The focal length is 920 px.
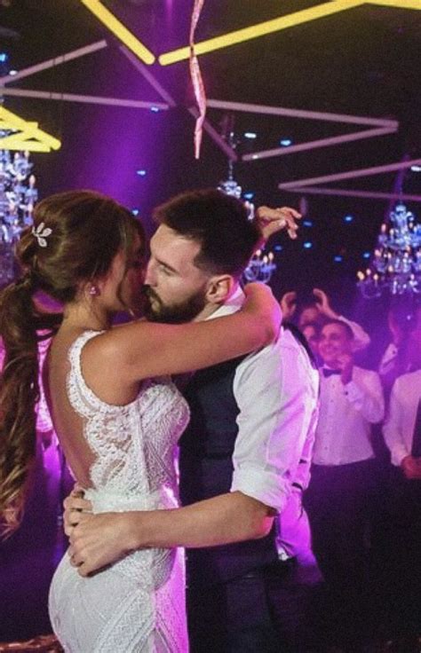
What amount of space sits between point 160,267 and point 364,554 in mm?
4157

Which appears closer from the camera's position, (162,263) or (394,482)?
(162,263)

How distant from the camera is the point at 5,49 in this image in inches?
279

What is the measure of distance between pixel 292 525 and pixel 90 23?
488 cm

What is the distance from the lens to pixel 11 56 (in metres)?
7.23

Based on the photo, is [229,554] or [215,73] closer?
[229,554]

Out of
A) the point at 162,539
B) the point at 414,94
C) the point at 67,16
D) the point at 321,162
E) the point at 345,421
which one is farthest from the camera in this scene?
the point at 321,162

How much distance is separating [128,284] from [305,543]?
0.78m

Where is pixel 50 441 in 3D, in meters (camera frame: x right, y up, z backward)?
(-0.96, -0.69, -5.49)

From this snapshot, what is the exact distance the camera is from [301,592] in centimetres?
217

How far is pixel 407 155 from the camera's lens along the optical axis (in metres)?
10.5

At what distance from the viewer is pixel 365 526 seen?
18.5ft

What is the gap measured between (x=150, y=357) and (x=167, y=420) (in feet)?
0.57

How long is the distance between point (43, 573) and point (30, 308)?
11.7ft

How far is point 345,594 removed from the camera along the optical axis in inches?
208

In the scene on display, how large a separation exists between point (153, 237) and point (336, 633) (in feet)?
10.2

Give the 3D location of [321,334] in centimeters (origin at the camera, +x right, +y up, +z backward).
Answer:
(63, -4, -527)

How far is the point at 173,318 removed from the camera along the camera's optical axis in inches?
84.9

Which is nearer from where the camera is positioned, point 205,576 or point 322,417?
point 205,576

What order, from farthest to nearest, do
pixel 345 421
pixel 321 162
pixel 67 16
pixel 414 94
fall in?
pixel 321 162 > pixel 414 94 > pixel 67 16 > pixel 345 421

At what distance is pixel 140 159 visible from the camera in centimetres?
1109

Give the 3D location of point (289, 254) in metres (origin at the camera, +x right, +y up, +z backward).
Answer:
(1.65, 1.51, -19.11)

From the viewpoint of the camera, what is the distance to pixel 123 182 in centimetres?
1220
